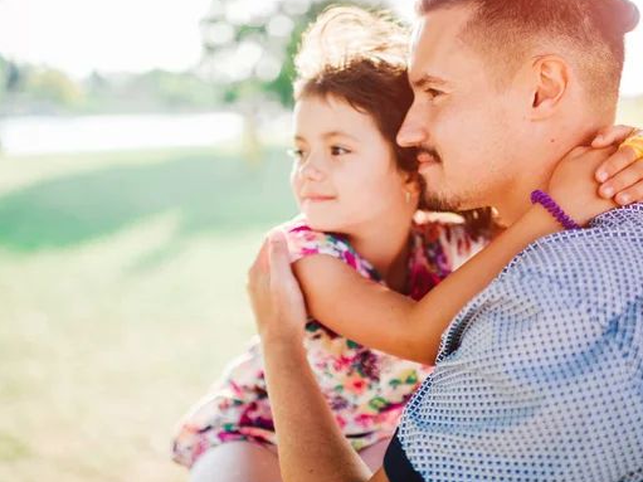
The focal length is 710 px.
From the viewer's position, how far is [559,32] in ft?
6.26

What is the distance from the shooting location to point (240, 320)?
22.5 ft

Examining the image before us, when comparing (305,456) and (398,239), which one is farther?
(398,239)

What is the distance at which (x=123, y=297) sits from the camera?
747 cm

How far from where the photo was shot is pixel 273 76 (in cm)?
1844

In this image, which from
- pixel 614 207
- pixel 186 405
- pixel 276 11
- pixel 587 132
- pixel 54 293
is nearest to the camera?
pixel 614 207

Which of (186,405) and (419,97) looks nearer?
(419,97)

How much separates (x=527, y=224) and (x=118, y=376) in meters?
4.34

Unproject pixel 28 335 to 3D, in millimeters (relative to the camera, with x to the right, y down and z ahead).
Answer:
(-2575, 829, 6205)

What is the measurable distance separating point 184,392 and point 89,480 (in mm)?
1328

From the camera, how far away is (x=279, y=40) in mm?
17532

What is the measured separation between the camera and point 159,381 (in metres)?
5.30

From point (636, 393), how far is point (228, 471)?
4.31ft

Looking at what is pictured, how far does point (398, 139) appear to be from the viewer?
2.07 metres

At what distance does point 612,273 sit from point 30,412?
4293 millimetres

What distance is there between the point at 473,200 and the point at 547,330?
83cm

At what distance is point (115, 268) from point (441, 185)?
724 centimetres

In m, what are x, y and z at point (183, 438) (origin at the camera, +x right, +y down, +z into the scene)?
(-0.49, 0.70, 2.51)

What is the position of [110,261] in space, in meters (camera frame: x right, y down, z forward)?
(-2.72, 0.26, 9.10)

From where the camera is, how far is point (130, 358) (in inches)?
227

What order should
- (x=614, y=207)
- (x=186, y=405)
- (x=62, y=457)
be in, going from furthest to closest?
(x=186, y=405), (x=62, y=457), (x=614, y=207)

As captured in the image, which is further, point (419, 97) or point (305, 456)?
point (419, 97)

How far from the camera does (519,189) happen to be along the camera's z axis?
2009 millimetres
